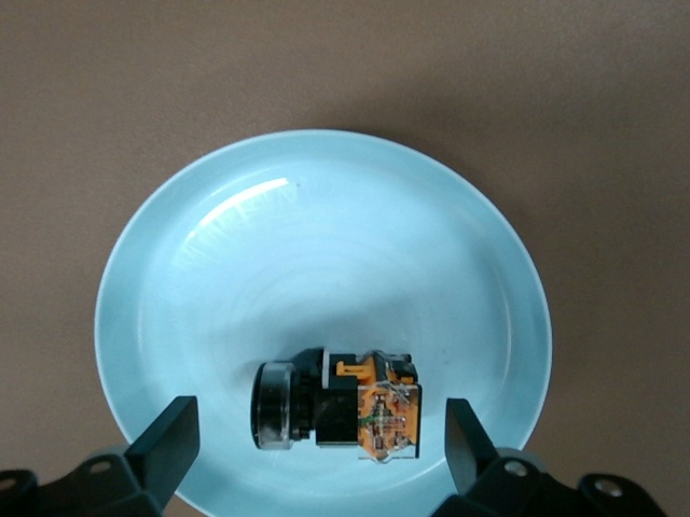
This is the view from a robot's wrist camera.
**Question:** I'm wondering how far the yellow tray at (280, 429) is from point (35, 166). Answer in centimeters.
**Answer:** I don't see a yellow tray.

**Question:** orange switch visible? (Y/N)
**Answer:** Y.

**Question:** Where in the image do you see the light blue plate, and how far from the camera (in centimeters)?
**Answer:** (323, 248), 17.5cm

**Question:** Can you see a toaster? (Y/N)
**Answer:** N.

